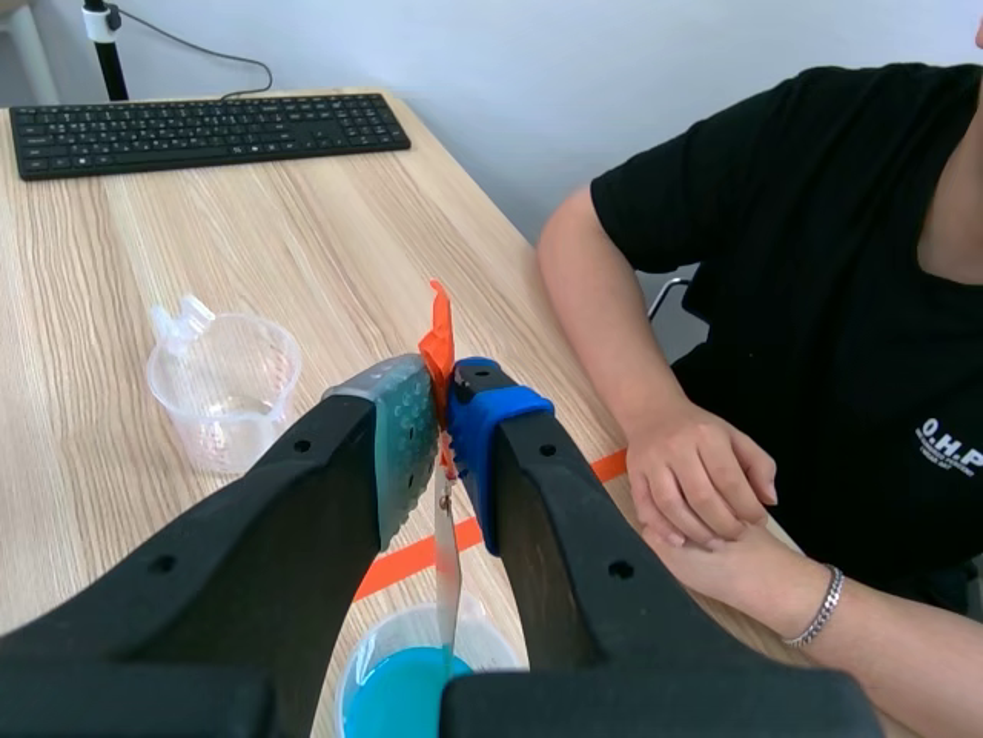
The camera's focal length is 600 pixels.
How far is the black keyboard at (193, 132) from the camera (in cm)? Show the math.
Actual size: about 40.8 cm
Edges: (16, 145), (395, 118)
Apparent size = sqrt((395 - 16)^2 + (145 - 118)^2) = 380 px
Depth = focal length * actual size / apparent size = 600 * 40.8 / 380 = 64.4 cm
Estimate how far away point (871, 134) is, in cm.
47.1
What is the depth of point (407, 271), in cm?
61.7
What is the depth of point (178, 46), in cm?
87.3
